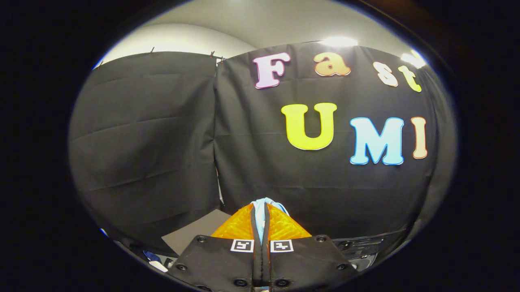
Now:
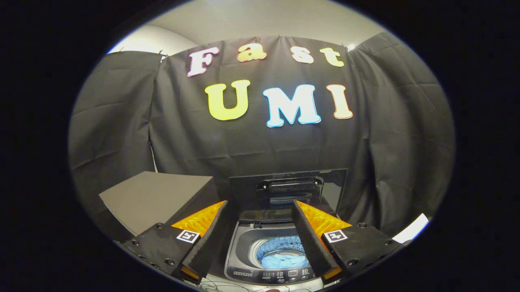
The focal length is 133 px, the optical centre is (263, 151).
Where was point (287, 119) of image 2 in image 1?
[371, 158]
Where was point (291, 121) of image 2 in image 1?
[375, 161]
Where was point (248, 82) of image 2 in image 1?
[334, 106]
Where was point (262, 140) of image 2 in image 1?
[341, 176]
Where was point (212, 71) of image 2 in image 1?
[287, 85]
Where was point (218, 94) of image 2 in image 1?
[298, 117]
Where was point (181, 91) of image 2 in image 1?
[251, 107]
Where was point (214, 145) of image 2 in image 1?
[290, 175]
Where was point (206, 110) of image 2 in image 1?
[283, 135]
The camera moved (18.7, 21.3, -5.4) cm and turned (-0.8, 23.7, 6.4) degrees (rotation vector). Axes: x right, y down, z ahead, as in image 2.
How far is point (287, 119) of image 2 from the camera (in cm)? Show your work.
Match in image 1: (371, 158)
Lens distortion: too large to triangulate
Depth by eye: about 84.7 cm
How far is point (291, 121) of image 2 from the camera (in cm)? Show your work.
Match in image 1: (375, 161)
Lens distortion: too large to triangulate
Depth by eye: about 84.7 cm
